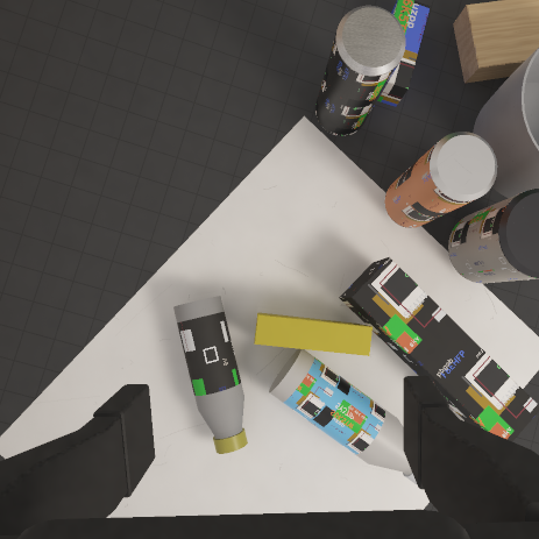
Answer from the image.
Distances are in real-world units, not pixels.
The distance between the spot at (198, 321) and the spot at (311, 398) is 5 inches.
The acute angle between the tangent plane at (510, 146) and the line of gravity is 2 degrees.
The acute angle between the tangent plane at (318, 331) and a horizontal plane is 0 degrees.
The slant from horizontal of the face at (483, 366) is 0 degrees.
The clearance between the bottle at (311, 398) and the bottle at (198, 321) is 1 inch.
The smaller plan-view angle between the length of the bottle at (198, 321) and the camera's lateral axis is 77 degrees.
